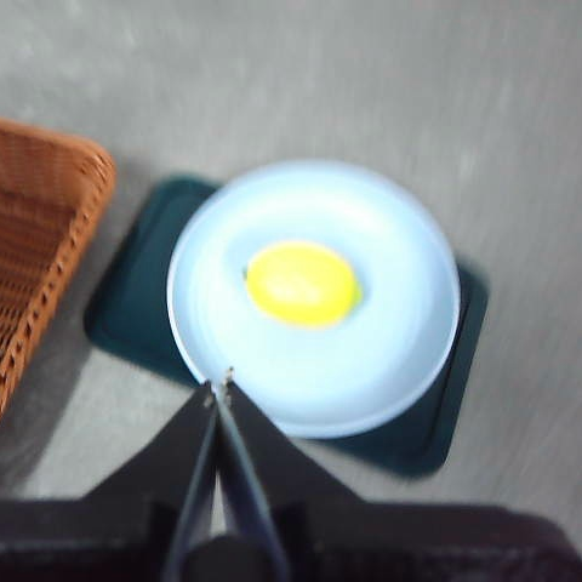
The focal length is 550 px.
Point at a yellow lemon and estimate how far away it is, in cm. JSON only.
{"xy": [301, 281], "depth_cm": 34.7}
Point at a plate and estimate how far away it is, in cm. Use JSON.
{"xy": [334, 381], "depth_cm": 36.9}
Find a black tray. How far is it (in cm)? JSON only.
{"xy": [126, 315], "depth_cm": 40.3}
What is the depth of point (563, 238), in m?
0.412
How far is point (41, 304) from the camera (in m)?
0.348
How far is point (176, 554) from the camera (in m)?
0.075
